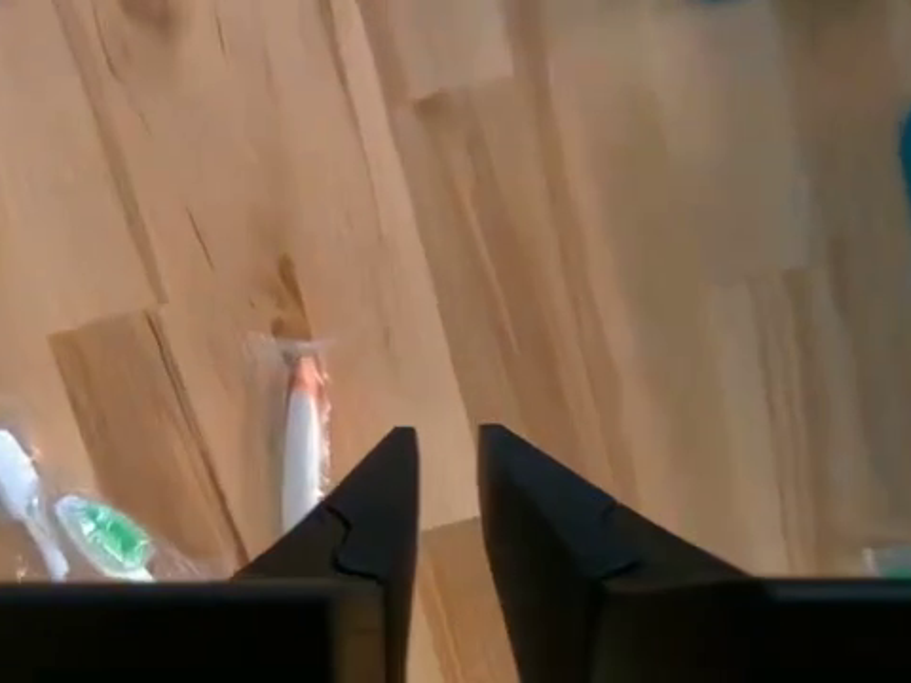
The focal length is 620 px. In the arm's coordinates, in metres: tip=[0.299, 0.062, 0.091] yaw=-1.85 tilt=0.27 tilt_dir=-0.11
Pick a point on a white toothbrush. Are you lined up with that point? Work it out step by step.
White toothbrush: at (12, 473)
Spot straight below the gripper: (443, 369)
Error right in the picture ~ -0.149 m
Error up in the picture ~ -0.036 m
Picture right, in the arm's axes = (cos(yaw), sin(yaw)) = (cos(-1.85), sin(-1.85)) = (-0.276, -0.961)
Picture up, in the arm's axes = (-sin(yaw), cos(yaw)) = (0.961, -0.276)
Move = error right * picture right + error up * picture up = -0.149 * (-0.276, -0.961) + (-0.036) * (0.961, -0.276) = (0.007, 0.153) m
Target = tip + move = (0.299, 0.062) + (0.007, 0.153) = (0.306, 0.215) m
Distance to move = sqrt(0.007**2 + 0.153**2) = 0.153 m
Lined up (within 0.02 m)? 0.153 >= 0.02, so no
